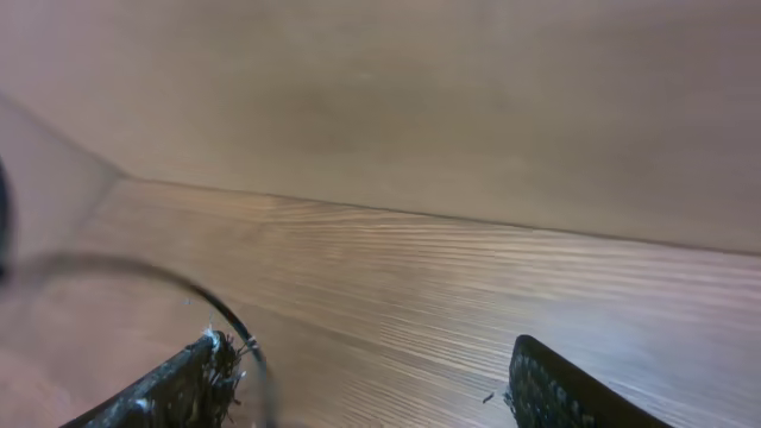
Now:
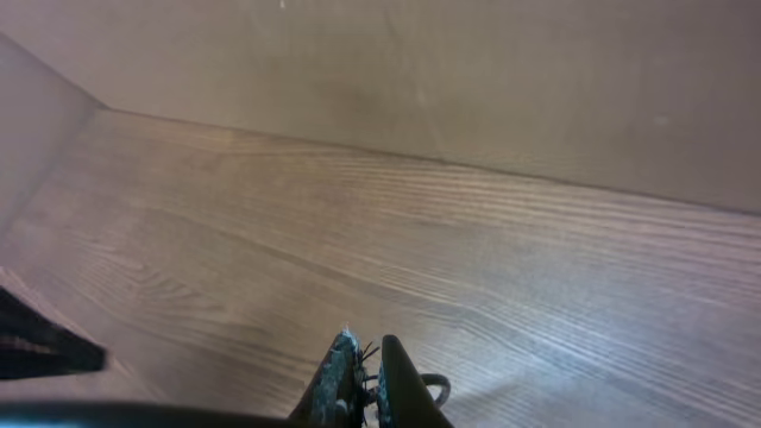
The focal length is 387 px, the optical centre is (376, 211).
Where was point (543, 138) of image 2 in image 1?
[666, 203]
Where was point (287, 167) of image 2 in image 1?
[340, 236]
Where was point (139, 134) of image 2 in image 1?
[166, 204]
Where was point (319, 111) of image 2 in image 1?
[384, 178]
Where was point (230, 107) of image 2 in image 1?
[274, 175]
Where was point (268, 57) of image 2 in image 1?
[335, 128]
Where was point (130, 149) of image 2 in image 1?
[157, 220]
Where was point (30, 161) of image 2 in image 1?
[48, 237]
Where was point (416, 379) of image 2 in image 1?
on the gripper
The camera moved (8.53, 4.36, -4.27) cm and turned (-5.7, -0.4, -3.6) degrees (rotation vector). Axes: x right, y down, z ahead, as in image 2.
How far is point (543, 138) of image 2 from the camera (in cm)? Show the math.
Match in image 1: (666, 203)
Lens distortion: small
With the camera's turn undone = (666, 203) rotated by (5.7, 0.4, 3.6) degrees = (673, 183)
Shift in x = 673 − 543 = 130 px
Pixels from centre = 673 − 376 = 297 px
Depth = (focal length × move right − pixels from centre × move ahead) ÷ shift = (387 × 8.53 − 297 × (-4.27)) ÷ 130 = (3301.11 − (-1268.19)) ÷ 130 = 4569.3 ÷ 130 = 35.1 cm
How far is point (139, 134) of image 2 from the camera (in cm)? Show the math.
Match in image 1: (166, 204)
Lens distortion: small
With the camera's turn undone = (166, 204) rotated by (5.7, 0.4, 3.6) degrees = (170, 152)
Shift in x = 170 − 139 = 31 px
Pixels from centre = 170 − 376 = -206 px
Depth = (focal length × move right − pixels from centre × move ahead) ÷ shift = (387 × 8.53 − (-206) × (-4.27)) ÷ 31 = (3301.11 − 879.62) ÷ 31 = 2421.49 ÷ 31 = 78.1 cm
